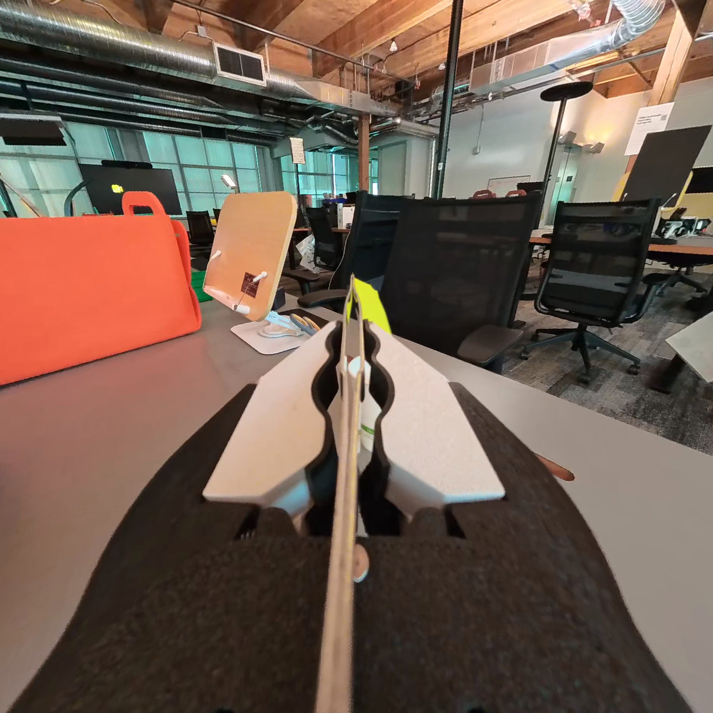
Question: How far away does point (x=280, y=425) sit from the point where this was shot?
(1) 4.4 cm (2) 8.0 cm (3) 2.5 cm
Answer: (2) 8.0 cm

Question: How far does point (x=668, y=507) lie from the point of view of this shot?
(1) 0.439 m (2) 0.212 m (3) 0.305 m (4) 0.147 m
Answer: (3) 0.305 m

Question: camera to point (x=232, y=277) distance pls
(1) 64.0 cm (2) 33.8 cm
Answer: (1) 64.0 cm

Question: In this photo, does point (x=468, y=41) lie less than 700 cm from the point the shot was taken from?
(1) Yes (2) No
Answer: (1) Yes

